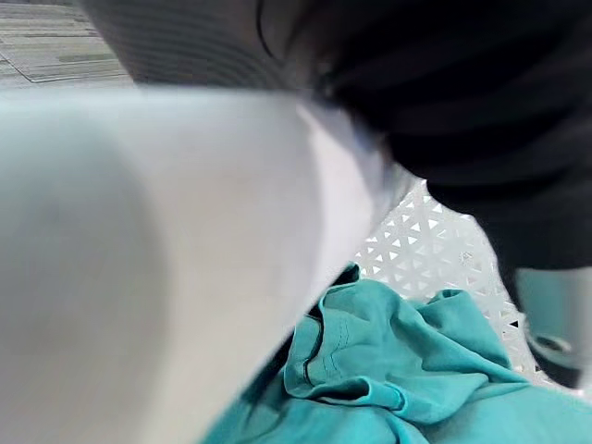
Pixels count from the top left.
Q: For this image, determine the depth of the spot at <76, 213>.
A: 5.6 centimeters from the camera.
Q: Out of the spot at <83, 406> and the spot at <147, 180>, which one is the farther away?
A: The spot at <147, 180> is the farther one.
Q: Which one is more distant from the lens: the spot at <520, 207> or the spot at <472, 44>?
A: The spot at <520, 207> is more distant.
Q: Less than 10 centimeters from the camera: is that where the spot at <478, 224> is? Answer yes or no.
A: yes
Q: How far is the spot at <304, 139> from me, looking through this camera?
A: Roughly 5.6 centimeters from the viewpoint.
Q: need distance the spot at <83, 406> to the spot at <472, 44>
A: Roughly 7.4 centimeters.
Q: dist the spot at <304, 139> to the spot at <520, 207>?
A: 5.6 centimeters
